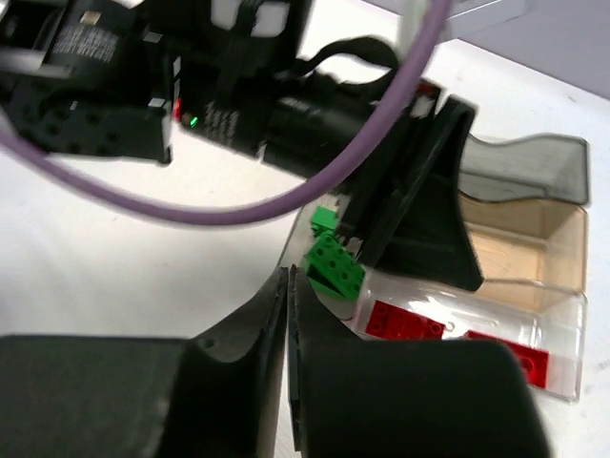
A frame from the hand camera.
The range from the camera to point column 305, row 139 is 196 mm.
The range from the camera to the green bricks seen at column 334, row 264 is 349 mm.
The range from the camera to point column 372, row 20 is 561 mm.
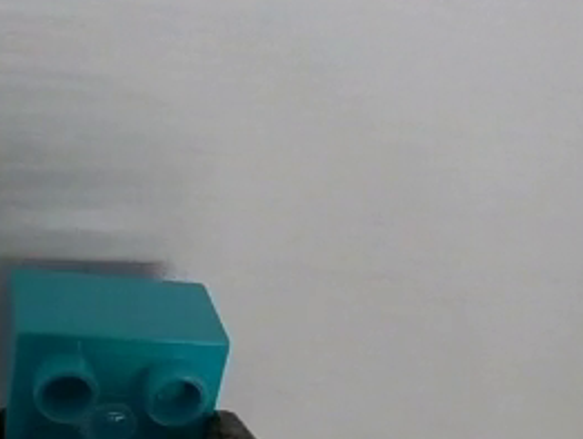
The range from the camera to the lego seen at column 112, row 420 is 123 mm.
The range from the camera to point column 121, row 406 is 123 mm.
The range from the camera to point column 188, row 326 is 128 mm.
